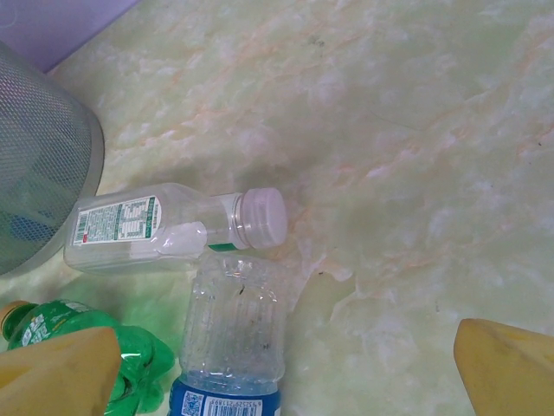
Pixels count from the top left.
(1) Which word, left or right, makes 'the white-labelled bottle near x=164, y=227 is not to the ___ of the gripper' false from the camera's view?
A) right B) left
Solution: B)
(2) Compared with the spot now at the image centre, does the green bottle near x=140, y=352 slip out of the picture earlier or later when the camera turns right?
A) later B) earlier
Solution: B)
